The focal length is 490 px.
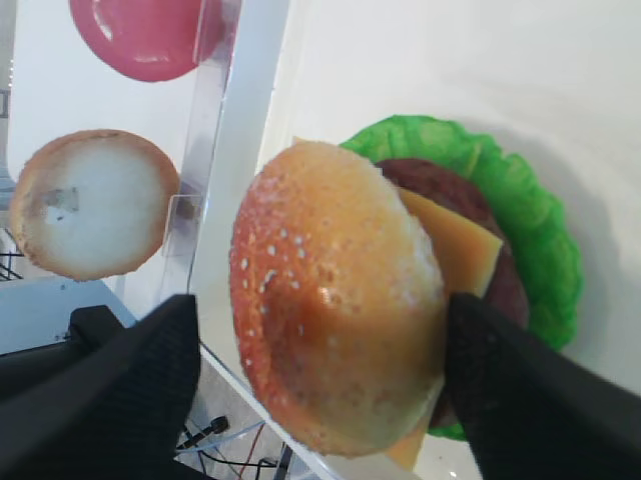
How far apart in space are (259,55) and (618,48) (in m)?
0.167

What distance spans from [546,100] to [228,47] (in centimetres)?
16.1

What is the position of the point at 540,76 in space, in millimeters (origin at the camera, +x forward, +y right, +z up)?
(172, 76, 52)

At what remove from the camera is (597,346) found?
164 millimetres

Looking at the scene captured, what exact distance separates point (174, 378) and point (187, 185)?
0.670 ft

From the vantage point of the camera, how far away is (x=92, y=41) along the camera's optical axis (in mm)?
251

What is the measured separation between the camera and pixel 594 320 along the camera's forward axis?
0.539 feet

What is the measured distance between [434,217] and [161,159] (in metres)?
0.215

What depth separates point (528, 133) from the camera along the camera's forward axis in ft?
0.578

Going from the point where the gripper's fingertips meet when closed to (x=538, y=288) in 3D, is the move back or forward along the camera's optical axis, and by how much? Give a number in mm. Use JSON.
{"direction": "forward", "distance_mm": 28}

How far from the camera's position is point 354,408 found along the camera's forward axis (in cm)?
11.0

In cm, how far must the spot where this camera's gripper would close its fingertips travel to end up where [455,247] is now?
4.6

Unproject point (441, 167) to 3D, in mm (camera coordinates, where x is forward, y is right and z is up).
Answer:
(157, 38, 18)

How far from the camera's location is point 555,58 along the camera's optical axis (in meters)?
0.169

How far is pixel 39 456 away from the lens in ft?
0.186

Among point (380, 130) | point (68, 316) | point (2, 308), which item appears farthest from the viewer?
point (68, 316)

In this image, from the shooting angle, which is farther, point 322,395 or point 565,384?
point 322,395

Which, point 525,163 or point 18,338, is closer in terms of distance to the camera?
point 525,163

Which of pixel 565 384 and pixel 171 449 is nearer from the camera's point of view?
pixel 565 384

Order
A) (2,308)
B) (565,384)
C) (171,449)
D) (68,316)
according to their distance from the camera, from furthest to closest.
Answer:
(68,316)
(2,308)
(171,449)
(565,384)

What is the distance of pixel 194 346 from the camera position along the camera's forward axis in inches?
4.61

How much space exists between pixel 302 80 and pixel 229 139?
5.2 centimetres

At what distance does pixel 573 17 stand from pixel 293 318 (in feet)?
0.452

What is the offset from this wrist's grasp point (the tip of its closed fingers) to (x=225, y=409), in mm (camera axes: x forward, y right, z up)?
(1731, -368, -674)

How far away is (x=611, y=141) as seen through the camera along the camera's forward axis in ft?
0.520

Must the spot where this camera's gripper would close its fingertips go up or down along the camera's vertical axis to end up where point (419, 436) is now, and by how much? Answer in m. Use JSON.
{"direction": "down", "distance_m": 0.040}

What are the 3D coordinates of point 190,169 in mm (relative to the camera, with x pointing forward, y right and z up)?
(288, -78, 32)
